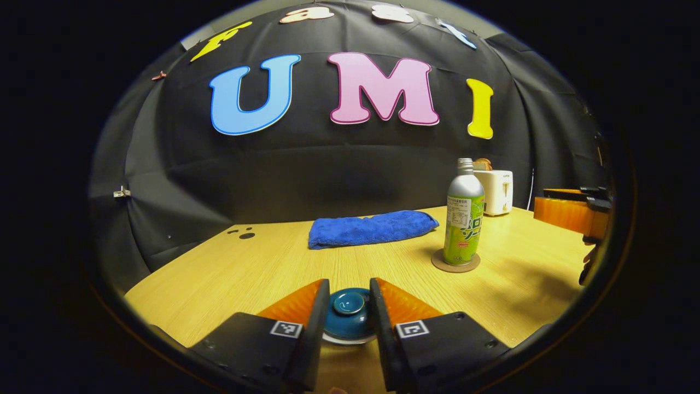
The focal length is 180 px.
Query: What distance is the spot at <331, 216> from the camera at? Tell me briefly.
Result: Approximately 55.5 cm.
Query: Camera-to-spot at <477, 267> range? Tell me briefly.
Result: Looks like 19.8 cm.
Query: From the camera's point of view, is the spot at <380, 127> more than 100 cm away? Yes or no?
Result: no
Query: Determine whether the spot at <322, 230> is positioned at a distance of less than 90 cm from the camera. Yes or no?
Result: yes
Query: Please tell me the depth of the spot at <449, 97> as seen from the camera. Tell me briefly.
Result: About 41.6 cm.
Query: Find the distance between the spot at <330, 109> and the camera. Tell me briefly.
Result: Somewhere near 42.9 cm.
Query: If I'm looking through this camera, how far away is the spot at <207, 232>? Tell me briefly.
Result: Approximately 51.4 cm.
